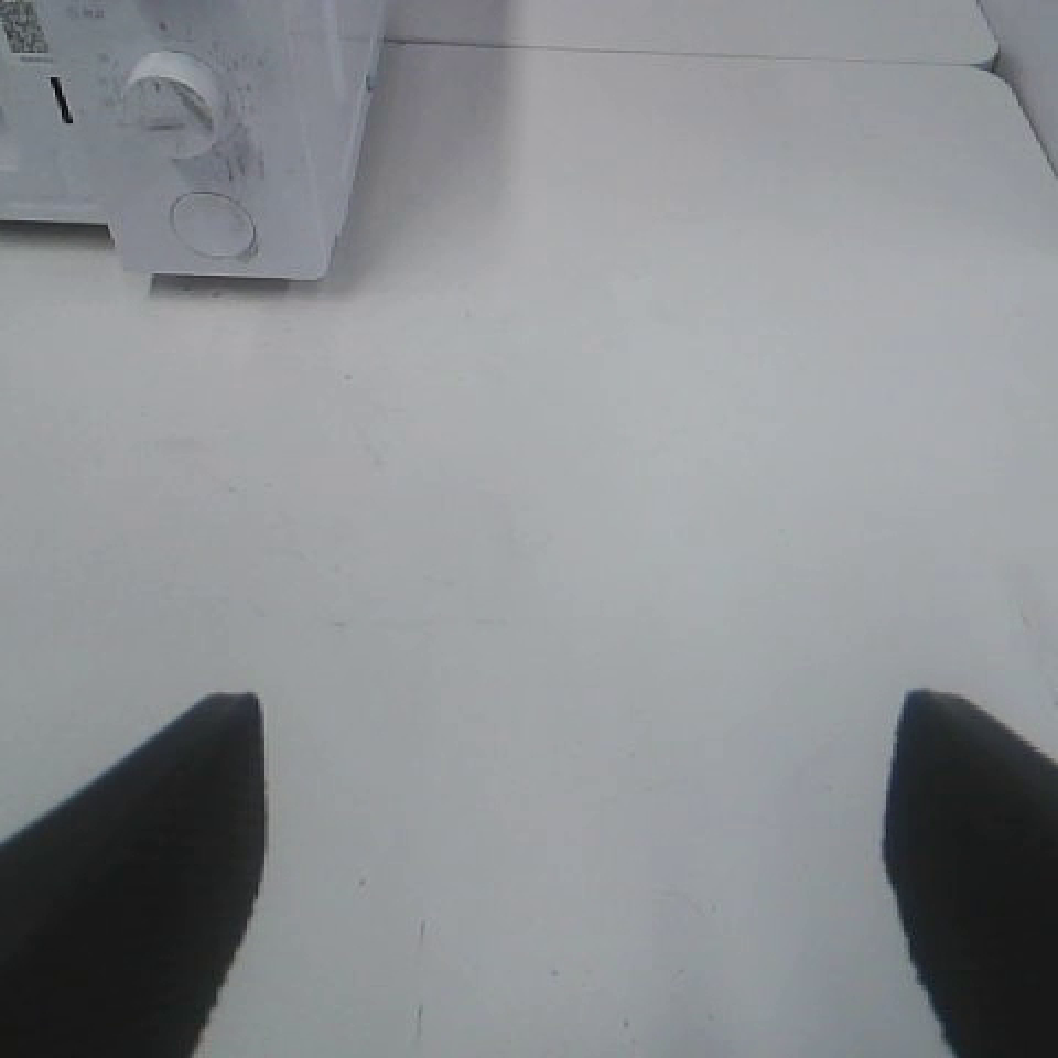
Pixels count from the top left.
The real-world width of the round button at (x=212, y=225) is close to 3.5 cm.
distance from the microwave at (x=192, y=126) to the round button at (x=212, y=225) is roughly 6.2 cm
